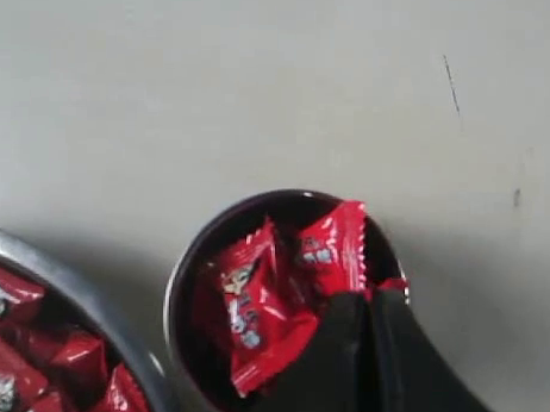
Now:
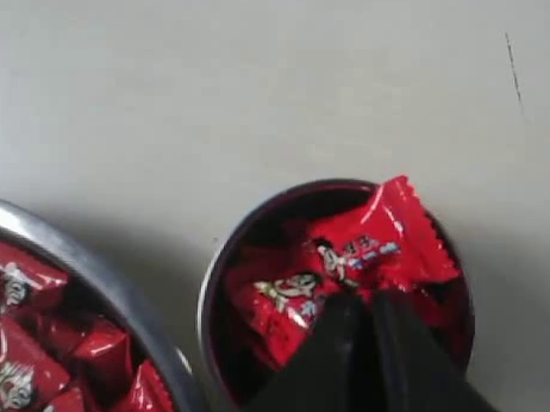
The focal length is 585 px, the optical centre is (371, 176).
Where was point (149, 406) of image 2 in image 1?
[124, 406]
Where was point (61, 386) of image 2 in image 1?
[40, 391]
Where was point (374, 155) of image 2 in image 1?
[327, 167]
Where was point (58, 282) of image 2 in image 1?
[35, 296]
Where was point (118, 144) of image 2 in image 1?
[87, 166]
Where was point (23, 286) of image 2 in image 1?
[2, 301]
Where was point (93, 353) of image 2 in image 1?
[70, 359]
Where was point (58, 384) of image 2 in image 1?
[38, 389]
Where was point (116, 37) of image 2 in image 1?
[82, 66]
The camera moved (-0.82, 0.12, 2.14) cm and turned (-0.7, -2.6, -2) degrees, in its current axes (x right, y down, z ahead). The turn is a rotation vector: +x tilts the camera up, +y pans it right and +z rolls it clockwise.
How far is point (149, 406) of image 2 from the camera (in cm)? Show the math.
In image 1: (124, 406)
Lens distortion: small
Without the rotation = (124, 406) rotated by (0.7, 2.6, 2) degrees = (148, 386)
Shift in y = 386 − 406 = -20 px
Pixels from centre = 386 − 176 = 210 px
Depth = (focal length × move down − pixels from centre × move ahead) / shift = (585 × 0.12 − 210 × 2.14) / (-20) = (70.2 − 449.4) / (-20) = -379.2 / (-20) = 19.0 cm
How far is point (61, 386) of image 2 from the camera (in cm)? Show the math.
In image 1: (40, 391)
Lens distortion: small
Without the rotation = (40, 391) rotated by (0.7, 2.6, 2) degrees = (69, 367)
Shift in y = 367 − 386 = -19 px
Pixels from centre = 367 − 176 = 191 px
Depth = (focal length × move down − pixels from centre × move ahead) / shift = (585 × 0.12 − 191 × 2.14) / (-19) = (70.2 − 408.74) / (-19) = -338.54 / (-19) = 17.8 cm
